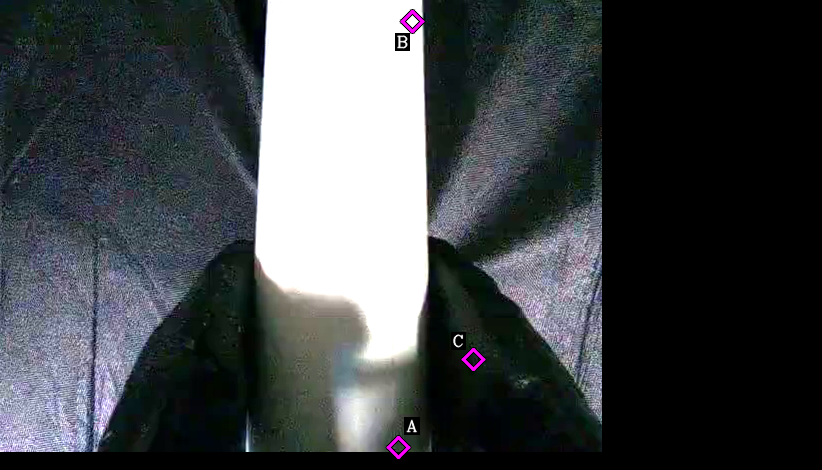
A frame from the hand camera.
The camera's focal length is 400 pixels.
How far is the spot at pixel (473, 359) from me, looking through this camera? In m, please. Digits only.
0.07
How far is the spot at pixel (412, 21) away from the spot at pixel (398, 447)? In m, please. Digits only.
0.10
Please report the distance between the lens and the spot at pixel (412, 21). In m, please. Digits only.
0.09
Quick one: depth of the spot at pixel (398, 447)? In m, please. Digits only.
0.08
